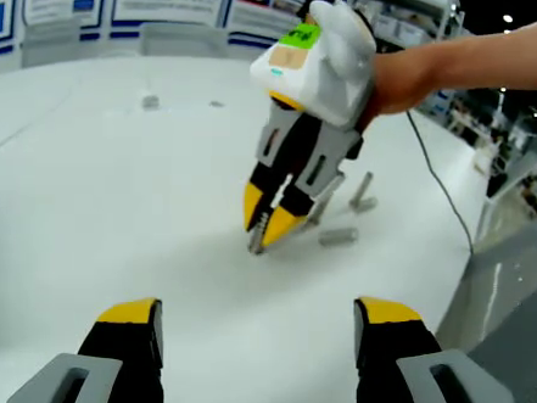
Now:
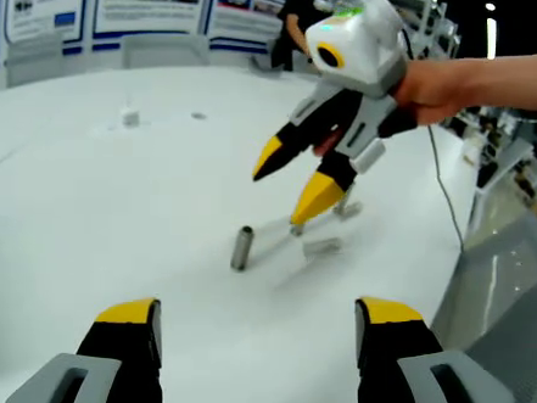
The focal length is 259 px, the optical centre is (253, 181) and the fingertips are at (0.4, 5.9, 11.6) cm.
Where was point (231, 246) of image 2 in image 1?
[238, 234]
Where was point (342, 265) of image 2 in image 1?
[354, 257]
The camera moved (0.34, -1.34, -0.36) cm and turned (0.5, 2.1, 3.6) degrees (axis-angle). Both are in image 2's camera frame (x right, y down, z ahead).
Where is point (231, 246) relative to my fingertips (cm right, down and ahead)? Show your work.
Same point in image 1: (238, 234)
Lens distortion: small
Corrected for the turn = (238, 234) rotated by (-0.5, -2.1, -3.6) degrees = (232, 238)
Disparity in y = 238 - 246 = -8 px, too small to triangulate
Depth ≈ 29.1 cm
Right of the camera ≈ -2.5 cm
Down from the camera ≈ 7.5 cm
From the fingertips = (right, down, depth) - fingertips = (-2.5, 7.5, 29.1) - (0.4, 5.9, 11.6) = (-2.9, 1.6, 17.5) cm
Between the fingers? no
